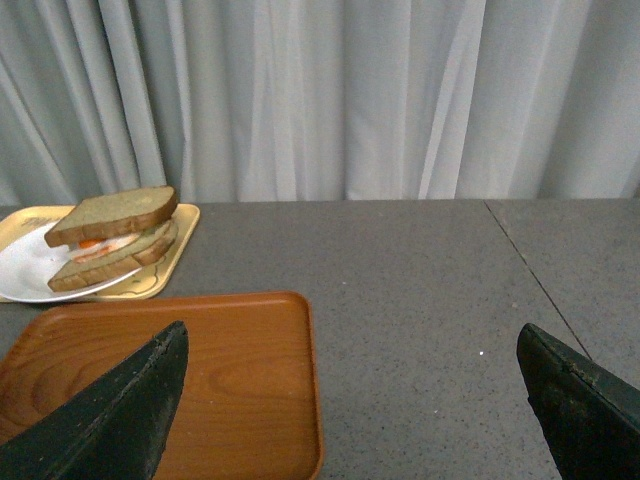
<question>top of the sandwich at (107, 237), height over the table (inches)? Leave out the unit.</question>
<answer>3.5</answer>
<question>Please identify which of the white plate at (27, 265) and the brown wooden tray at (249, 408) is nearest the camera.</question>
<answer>brown wooden tray</answer>
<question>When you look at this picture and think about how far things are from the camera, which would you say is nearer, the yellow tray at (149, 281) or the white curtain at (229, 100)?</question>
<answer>yellow tray</answer>
